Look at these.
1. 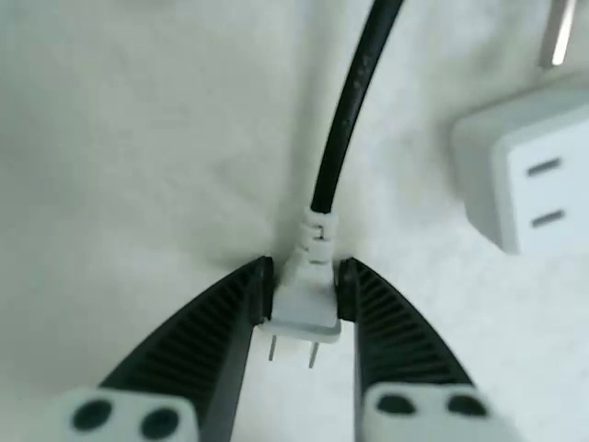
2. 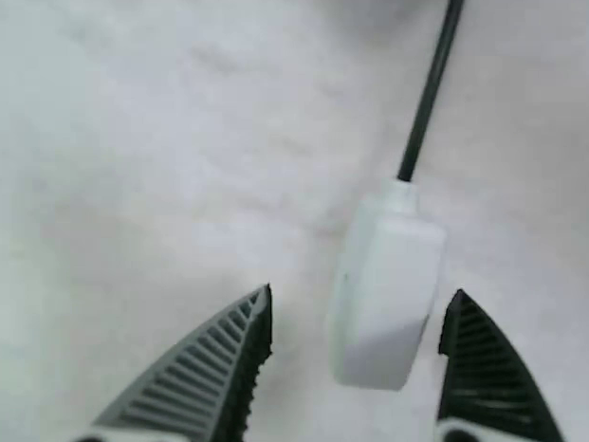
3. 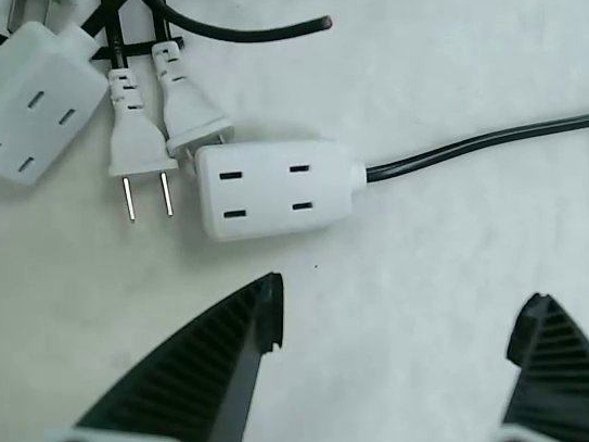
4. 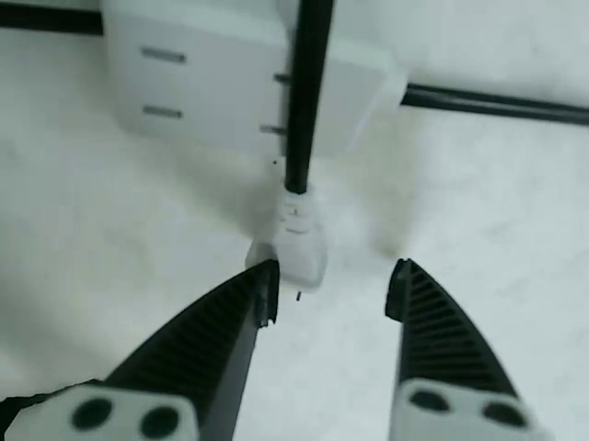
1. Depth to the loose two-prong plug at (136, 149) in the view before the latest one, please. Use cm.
Looks like 18.4 centimetres.
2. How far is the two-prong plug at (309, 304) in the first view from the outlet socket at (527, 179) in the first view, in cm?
Around 6.5 centimetres.
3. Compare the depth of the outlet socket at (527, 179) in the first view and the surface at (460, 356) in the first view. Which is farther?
the surface at (460, 356) in the first view
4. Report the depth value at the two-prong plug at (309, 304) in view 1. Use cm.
Around 12.0 centimetres.
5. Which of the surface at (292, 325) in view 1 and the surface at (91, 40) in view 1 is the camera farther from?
The surface at (292, 325) in view 1, by depth.
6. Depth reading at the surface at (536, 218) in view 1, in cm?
That's 8.8 centimetres.
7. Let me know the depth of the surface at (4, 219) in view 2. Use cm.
Depth: 15.3 centimetres.
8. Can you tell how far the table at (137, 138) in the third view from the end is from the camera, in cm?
It's 13.6 centimetres away.
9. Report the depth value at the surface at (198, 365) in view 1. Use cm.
Roughly 8.7 centimetres.
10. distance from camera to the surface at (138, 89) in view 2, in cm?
13.1 centimetres.
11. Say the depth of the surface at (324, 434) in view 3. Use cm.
Around 18.2 centimetres.
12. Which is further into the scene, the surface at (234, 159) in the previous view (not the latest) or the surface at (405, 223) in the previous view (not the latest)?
Looks like the surface at (405, 223) in the previous view (not the latest).
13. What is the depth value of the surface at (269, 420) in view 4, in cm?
Somewhere near 19.1 centimetres.
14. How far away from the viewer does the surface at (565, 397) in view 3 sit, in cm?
Maybe 8.7 centimetres.
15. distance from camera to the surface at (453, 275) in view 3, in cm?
Looks like 18.1 centimetres.
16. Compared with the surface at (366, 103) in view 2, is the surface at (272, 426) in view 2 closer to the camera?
No.
